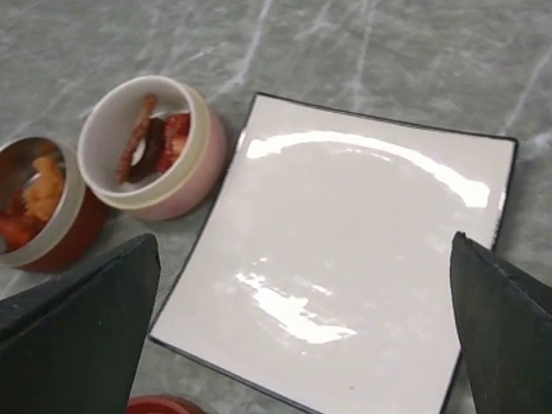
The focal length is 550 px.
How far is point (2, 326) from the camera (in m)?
0.084
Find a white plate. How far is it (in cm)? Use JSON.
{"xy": [311, 294], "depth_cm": 39.1}
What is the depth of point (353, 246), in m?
0.395
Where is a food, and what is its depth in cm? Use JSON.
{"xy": [149, 102], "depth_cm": 46.5}
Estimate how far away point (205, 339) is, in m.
0.393
